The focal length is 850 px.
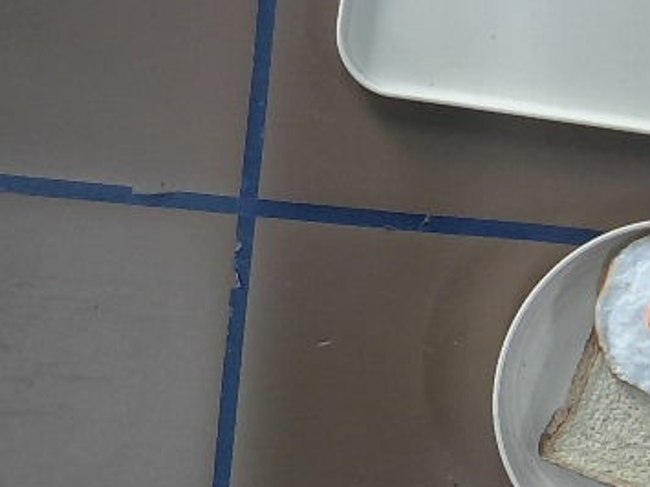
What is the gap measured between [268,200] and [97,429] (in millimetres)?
161

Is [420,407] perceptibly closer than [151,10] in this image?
No

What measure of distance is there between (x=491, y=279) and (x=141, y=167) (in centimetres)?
20.6

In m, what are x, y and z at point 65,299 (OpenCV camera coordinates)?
(-0.144, 0.031, 0.469)

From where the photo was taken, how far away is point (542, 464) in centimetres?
48.9

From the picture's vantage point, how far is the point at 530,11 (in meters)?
0.471

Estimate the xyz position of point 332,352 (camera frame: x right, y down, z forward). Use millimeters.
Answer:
(4, 62, 483)

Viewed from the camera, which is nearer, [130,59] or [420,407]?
[130,59]

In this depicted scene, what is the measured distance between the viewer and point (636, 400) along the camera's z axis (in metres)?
0.480

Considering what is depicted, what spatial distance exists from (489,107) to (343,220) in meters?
0.102

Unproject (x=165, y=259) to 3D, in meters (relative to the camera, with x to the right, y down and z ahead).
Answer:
(-0.089, 0.009, 0.471)

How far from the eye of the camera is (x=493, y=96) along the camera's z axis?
47.4 centimetres

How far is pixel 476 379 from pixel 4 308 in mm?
269

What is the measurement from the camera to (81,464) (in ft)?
1.571

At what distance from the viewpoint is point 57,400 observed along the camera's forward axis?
474mm

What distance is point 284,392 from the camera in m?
0.483

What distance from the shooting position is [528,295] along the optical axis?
0.459 metres

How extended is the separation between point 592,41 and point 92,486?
1.235 feet

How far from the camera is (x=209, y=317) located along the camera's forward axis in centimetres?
47.6

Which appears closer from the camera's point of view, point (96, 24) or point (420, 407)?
point (96, 24)

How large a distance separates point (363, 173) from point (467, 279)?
8.5cm
